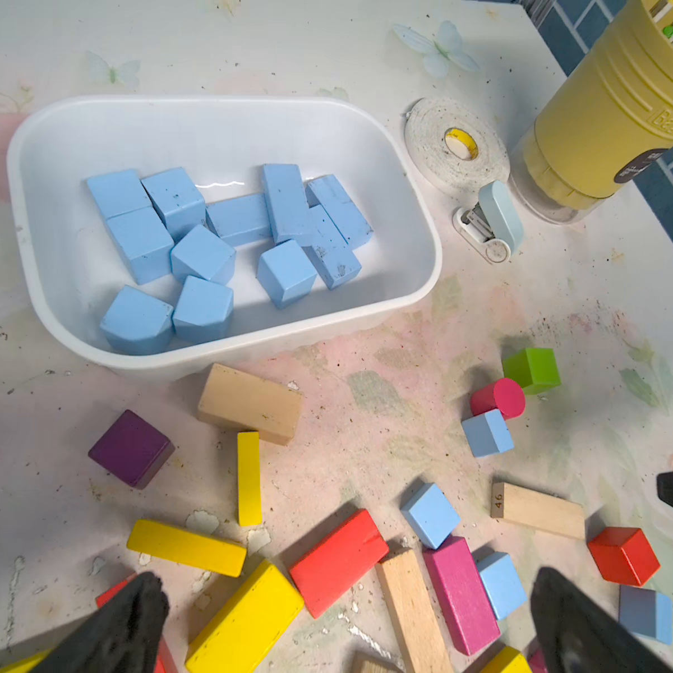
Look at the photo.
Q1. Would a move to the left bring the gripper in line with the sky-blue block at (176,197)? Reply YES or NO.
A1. YES

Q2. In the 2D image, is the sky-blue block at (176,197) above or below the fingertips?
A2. above

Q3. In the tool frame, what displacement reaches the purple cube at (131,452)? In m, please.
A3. left 0.115 m / down 0.045 m / forward 0.098 m

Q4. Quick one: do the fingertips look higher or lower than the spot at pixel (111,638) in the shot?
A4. higher

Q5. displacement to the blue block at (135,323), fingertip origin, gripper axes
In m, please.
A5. left 0.124 m / up 0.005 m / forward 0.146 m

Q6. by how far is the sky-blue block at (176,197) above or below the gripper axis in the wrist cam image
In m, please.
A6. up 0.065 m

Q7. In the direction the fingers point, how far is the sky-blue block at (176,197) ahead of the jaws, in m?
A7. 0.211 m

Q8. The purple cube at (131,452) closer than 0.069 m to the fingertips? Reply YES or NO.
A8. NO

